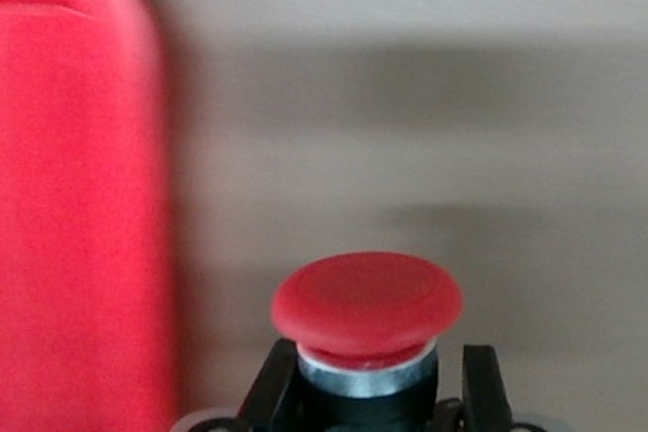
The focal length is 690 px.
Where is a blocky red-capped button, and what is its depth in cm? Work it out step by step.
Position in the image: (356, 308)
Edge pixels: (271, 310), (459, 310)
Apparent size = 459 - 271 = 188 px
Real size ≈ 3.9 cm
Distance = focal length * real size / apparent size = 690 * 3.9 / 188 = 14.3 cm
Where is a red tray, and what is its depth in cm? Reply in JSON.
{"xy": [15, 335], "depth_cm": 23.7}
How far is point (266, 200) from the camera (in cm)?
22.9
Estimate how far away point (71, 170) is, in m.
0.226
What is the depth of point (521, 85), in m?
0.224
